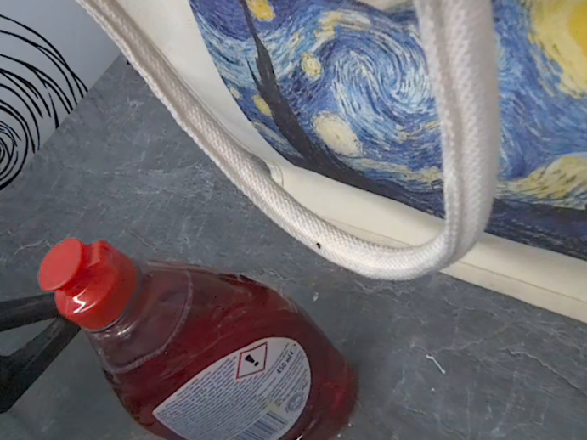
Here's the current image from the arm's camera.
The distance between the lens and the surface at (x=300, y=431) is 318 millimetres.
In terms of distance to the camera, between the surface at (x=98, y=75) and the surface at (x=518, y=206) the larger belongs to the surface at (x=98, y=75).
In this photo, of the surface at (x=157, y=142) and the surface at (x=280, y=59), the one closer to the camera is the surface at (x=280, y=59).
Comparing the surface at (x=297, y=335) and the surface at (x=177, y=336), the smaller distance from the camera belongs to the surface at (x=177, y=336).
The surface at (x=157, y=142) and the surface at (x=300, y=431) sit about 370 millimetres from each other.
The segment joining the surface at (x=177, y=336) and the surface at (x=98, y=75) has a length of 653 millimetres.
